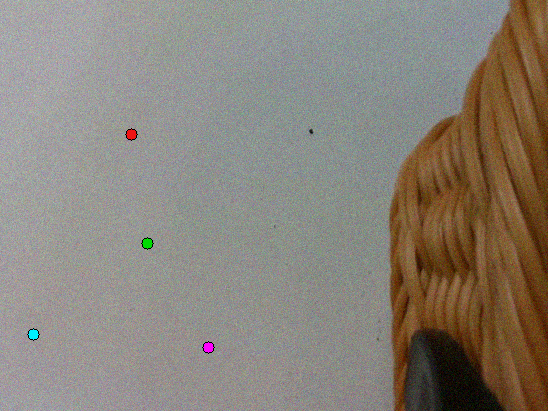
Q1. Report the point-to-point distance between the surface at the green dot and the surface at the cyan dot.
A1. 5.4 cm.

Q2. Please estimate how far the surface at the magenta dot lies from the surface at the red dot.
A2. 9.6 cm.

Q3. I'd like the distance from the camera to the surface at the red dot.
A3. 22.5 cm.

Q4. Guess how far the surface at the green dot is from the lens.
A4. 21.9 cm.

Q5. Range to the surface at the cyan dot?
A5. 19.5 cm.

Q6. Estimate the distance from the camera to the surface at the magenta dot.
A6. 22.1 cm.

